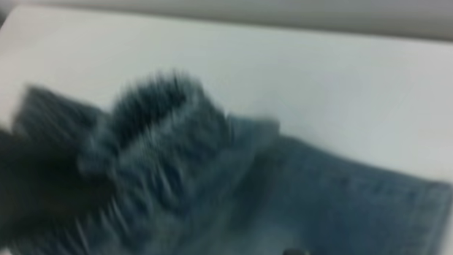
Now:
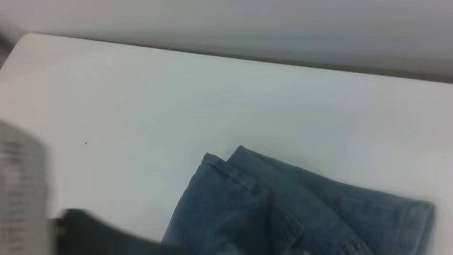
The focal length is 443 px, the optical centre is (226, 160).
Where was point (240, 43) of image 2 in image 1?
[244, 6]
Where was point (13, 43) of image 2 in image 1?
[7, 15]
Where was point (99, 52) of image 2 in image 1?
[94, 21]
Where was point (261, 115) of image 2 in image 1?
[267, 85]
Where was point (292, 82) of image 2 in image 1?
[302, 47]
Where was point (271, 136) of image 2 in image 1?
[278, 108]
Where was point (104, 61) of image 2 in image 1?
[99, 30]
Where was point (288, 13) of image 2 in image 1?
out of view
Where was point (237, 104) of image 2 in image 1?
[241, 73]
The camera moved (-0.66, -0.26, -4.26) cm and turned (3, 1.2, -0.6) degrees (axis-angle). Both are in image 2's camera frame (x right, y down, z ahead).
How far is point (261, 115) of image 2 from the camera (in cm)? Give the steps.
Match in image 1: (267, 85)
Lens distortion: small
Without the rotation = (267, 85) rotated by (-3, -1.2, 0.6) degrees = (258, 109)
Disparity in y = 109 - 115 = -6 px, too small to triangulate
Depth ≈ 51.2 cm
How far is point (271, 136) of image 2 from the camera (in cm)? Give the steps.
Match in image 1: (278, 108)
Lens distortion: small
Without the rotation = (278, 108) rotated by (-3, -1.2, 0.6) degrees = (269, 132)
Disparity in y = 132 - 136 = -4 px, too small to triangulate
Depth ≈ 49.3 cm
